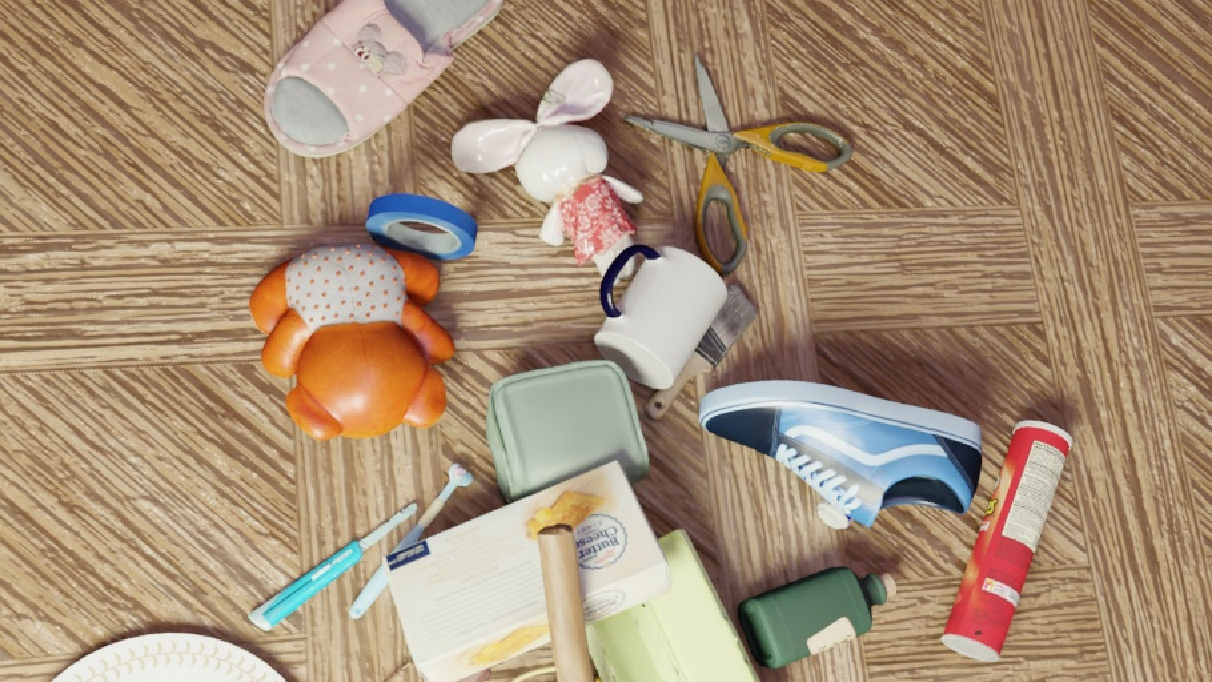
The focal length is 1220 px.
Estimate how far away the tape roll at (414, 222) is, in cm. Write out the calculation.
Opposite edges: (368, 210), (476, 238)
True span parallel to the image plane ≈ 9.4 cm
Span in the image = √((476 - 368)² + (238 - 210)²) = 112 px
Depth = focal length × true span / span in the image = 1220 × 9.4 / 112 = 102.4 cm
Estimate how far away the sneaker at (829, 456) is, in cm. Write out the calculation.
Opposite edges: (699, 422), (975, 488)
True span parallel to the image plane ≈ 24.0 cm
Span in the image = √((975 - 699)² + (488 - 422)²) = 284 px
Depth = focal length × true span / span in the image = 1220 × 24.0 / 284 = 103.1 cm
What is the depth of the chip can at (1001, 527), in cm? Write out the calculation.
Opposite edges: (1047, 422), (967, 657)
True span parallel to the image plane ≈ 22.1 cm
Span in the image = √((1047 - 967)² + (657 - 422)²) = 248 px
Depth = focal length × true span / span in the image = 1220 × 22.1 / 248 = 108.7 cm
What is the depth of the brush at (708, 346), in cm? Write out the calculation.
Opposite edges: (745, 291), (656, 419)
True span parallel to the image plane ≈ 14.0 cm
Span in the image = √((745 - 656)² + (419 - 291)²) = 156 px
Depth = focal length × true span / span in the image = 1220 × 14.0 / 156 = 109.5 cm
